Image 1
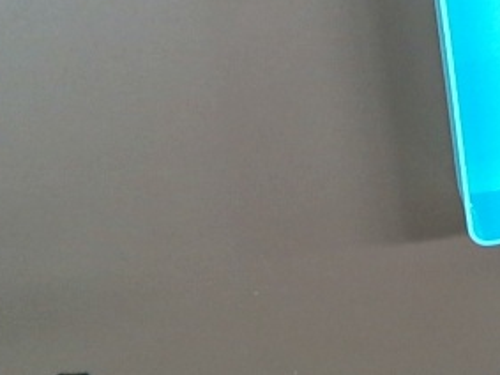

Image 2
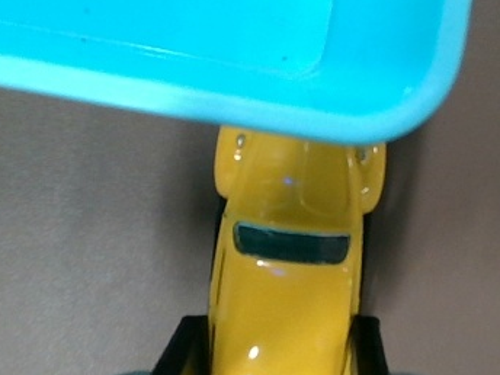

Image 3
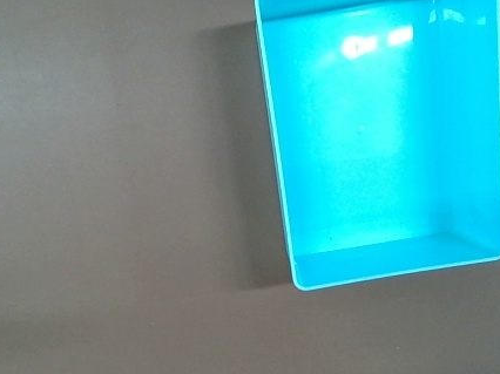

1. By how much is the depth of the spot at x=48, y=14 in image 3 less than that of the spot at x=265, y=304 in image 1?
9.7cm
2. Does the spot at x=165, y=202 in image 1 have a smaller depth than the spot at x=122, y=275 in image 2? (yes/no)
no
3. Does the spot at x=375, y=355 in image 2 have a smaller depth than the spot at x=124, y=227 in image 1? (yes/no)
yes
